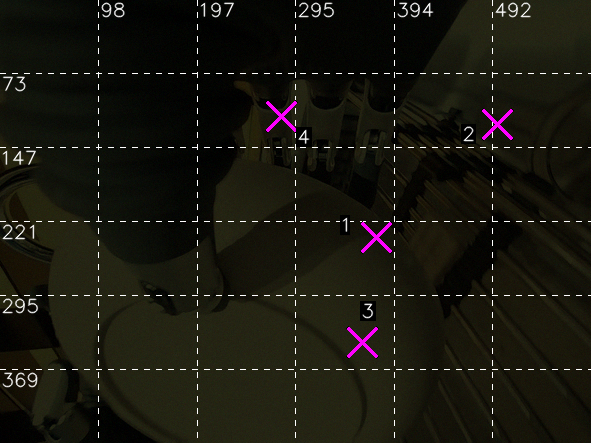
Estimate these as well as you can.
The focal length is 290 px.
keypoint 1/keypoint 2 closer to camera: keypoint 1
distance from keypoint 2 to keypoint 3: 38.8 cm
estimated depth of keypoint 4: 16.1 cm
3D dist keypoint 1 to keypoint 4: 8.8 cm
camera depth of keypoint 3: 12.2 cm
